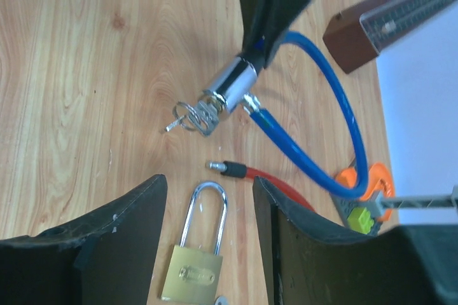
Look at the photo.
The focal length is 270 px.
1. Quick one: in the image, is the shackle down or up from the padlock?
Up.
2. Hey, can you tell me whether the gripper is to the left of the padlock? True or false?
False.
